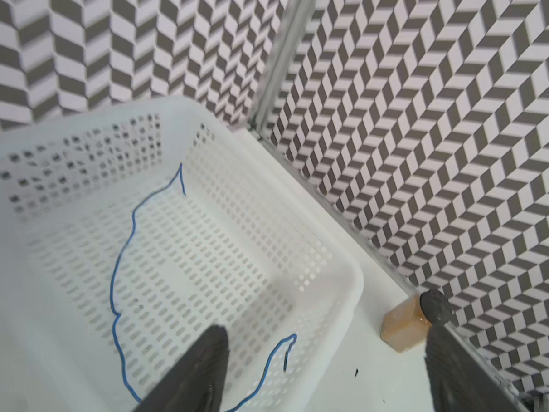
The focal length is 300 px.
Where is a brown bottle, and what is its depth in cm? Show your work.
Position in the image: (425, 310)
Edge pixels: (385, 341), (445, 299)
Size in pixels = sqrt((445 - 385)^2 + (341 - 299)^2) = 73 px
Actual size: about 9.9 cm
Depth = focal length * actual size / size in pixels = 300 * 9.9 / 73 = 40.7 cm
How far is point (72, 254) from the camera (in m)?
0.33
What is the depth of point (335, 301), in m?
0.36
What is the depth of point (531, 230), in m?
0.46
